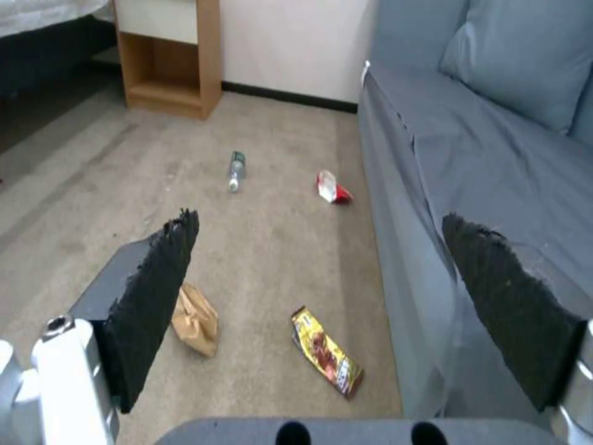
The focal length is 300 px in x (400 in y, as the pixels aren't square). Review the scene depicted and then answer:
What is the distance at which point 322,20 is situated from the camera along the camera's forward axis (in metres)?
1.672

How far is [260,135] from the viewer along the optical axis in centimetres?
153.4

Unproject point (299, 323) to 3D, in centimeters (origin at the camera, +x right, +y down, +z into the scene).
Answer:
(0.3, 19.3, 78.2)

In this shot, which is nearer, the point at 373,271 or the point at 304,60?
the point at 373,271

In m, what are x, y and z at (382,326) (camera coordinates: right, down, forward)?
(0.234, 0.212, 0.834)

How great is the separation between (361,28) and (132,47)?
3.985ft

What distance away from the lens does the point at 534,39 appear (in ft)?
3.578

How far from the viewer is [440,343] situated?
19.35 inches

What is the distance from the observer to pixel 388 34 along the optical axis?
5.012 feet

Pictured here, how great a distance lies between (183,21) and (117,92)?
0.583m

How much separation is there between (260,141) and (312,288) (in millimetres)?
775

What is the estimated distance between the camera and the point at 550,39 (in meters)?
1.049

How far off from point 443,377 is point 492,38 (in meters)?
1.186

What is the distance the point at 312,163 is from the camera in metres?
1.405

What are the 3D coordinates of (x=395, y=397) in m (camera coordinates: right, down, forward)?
(0.227, 0.304, 0.703)

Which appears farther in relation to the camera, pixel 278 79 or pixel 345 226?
pixel 278 79

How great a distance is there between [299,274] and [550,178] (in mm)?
720

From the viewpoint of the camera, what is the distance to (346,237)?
1073 millimetres

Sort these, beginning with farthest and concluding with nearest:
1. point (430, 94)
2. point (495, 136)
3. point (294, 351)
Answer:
point (430, 94), point (495, 136), point (294, 351)

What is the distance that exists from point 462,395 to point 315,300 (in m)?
0.438

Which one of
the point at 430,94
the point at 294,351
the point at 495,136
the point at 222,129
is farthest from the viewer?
the point at 222,129

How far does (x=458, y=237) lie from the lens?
4.50 inches
